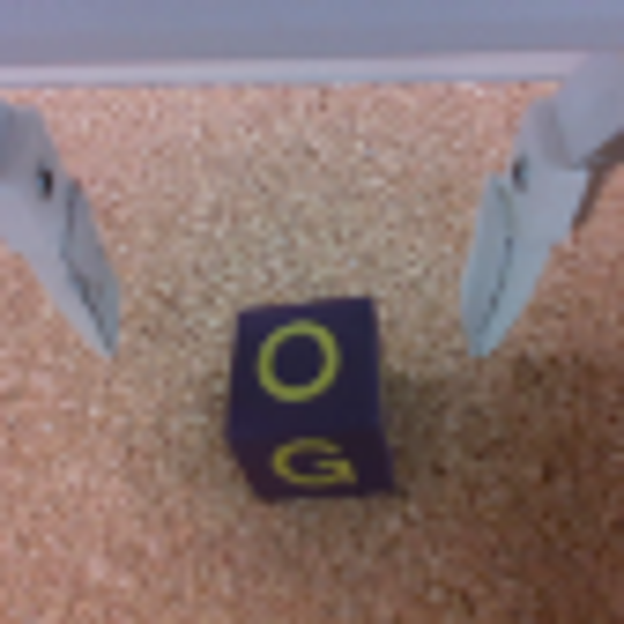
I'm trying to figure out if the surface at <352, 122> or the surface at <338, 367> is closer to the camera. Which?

surface at <338, 367>

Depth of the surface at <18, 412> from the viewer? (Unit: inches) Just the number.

8.9

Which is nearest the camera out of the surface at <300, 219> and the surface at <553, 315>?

surface at <553, 315>

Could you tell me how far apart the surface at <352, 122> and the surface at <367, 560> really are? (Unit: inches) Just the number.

6.2

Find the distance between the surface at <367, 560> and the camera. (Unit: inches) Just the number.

7.2

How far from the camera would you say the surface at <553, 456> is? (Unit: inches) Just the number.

7.5

